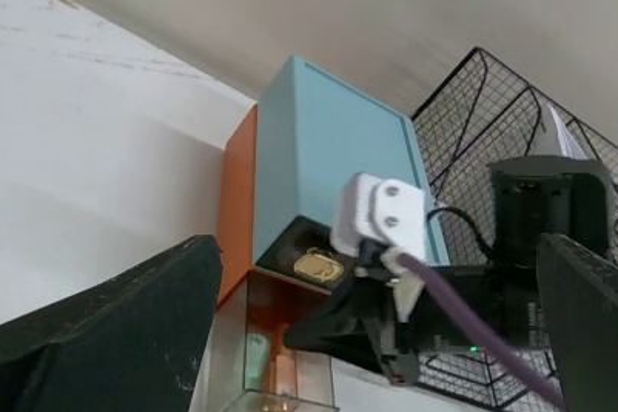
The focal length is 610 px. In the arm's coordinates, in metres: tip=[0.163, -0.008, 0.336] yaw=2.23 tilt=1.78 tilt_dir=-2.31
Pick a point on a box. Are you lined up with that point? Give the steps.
Box: pixel (332, 150)
Where the gripper would land if lowered straight down: below the image
Offset right in the image ≈ 0.076 m
Offset up in the image ≈ 0.347 m
Image right, in the arm's axes = (cos(yaw), sin(yaw)) = (cos(2.23), sin(2.23)) = (-0.612, 0.790)
Image up, in the arm's axes = (-sin(yaw), cos(yaw)) = (-0.790, -0.612)
Move = offset right · image right + offset up · image up = 0.076 · (-0.612, 0.790) + 0.347 · (-0.790, -0.612) = (-0.321, -0.152) m
New position = tip + move = (0.163, -0.008) + (-0.321, -0.152) = (-0.158, -0.160) m
Distance to move = √((-0.321)² + (-0.152)²) = 0.355 m
Lined up (within 0.02 m)? 0.355 ≥ 0.02, so no
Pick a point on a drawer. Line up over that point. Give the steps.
Drawer: pixel (267, 366)
Where the gripper would land if lowered straight down: below the image
Offset right in the image ≈ 0.092 m
Offset up in the image ≈ 0.169 m
Image right, in the arm's axes = (cos(yaw), sin(yaw)) = (cos(2.23), sin(2.23)) = (-0.612, 0.790)
Image up, in the arm's axes = (-sin(yaw), cos(yaw)) = (-0.790, -0.612)
Move = offset right · image right + offset up · image up = 0.092 · (-0.612, 0.790) + 0.169 · (-0.790, -0.612) = (-0.190, -0.031) m
New position = tip + move = (0.163, -0.008) + (-0.190, -0.031) = (-0.027, -0.039) m
Distance to move = √((-0.190)² + (-0.031)²) = 0.193 m
Lined up before the move (within 0.02 m)? 0.193 ≥ 0.02, so no
